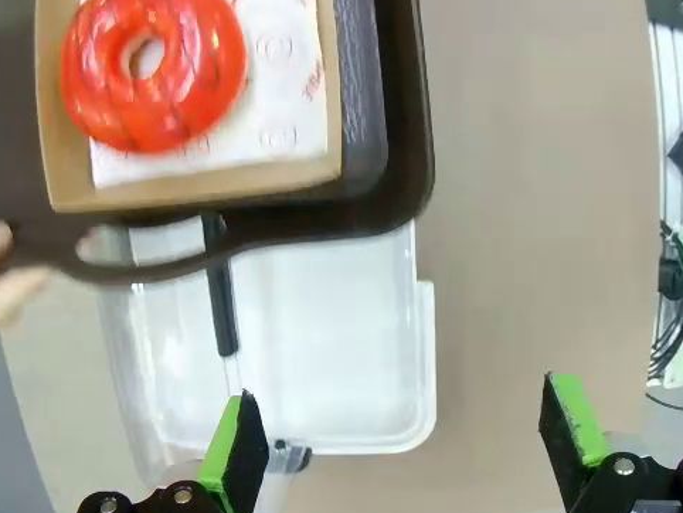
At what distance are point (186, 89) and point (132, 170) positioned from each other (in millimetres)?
54

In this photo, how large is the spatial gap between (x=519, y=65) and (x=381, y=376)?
1.087 ft

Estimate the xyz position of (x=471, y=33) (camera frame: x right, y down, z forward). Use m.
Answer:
(0.121, -0.209, 0.440)

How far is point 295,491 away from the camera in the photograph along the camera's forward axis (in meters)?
0.55

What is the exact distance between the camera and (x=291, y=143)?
0.723 feet

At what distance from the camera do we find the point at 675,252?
0.58m

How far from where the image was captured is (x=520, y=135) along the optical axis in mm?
455

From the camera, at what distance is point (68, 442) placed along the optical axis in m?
1.60

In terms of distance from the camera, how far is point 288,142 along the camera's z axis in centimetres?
22.0

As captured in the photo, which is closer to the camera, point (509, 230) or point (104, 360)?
point (509, 230)

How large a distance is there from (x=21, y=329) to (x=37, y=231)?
5.308 ft

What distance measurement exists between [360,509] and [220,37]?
0.52m

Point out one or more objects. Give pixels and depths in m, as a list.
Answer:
- red donut (153, 57): 0.209 m

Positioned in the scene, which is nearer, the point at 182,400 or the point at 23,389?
the point at 182,400

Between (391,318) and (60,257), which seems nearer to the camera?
(60,257)

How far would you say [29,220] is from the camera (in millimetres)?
252

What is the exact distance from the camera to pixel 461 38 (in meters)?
0.44

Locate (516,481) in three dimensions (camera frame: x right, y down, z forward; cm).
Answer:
(19.8, 25.8, 52.6)
